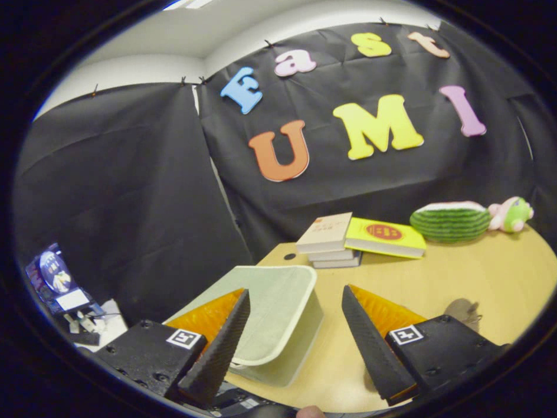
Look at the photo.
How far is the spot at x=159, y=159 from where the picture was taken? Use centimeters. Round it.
93 centimeters.
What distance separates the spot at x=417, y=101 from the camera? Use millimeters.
587 millimeters.
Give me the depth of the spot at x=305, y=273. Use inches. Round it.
14 inches.
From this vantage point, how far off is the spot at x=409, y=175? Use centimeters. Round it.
71 centimeters.
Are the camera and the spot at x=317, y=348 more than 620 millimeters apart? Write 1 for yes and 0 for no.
0
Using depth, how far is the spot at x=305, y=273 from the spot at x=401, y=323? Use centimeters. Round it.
29 centimeters.
